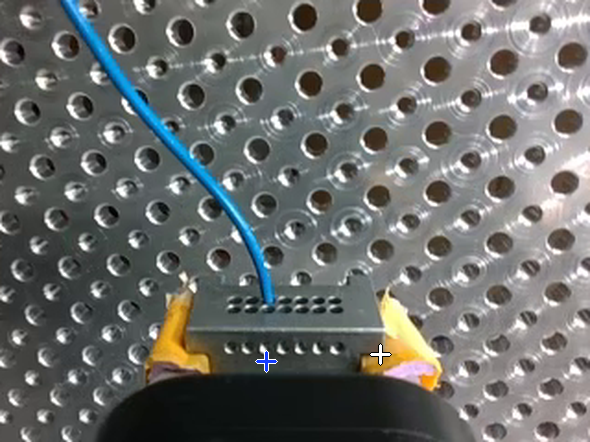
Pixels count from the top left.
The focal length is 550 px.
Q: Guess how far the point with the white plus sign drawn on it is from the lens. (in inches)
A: 4.4 in
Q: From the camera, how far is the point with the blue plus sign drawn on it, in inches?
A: 4.4 in
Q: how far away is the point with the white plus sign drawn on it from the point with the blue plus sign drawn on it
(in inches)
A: 0.9 in
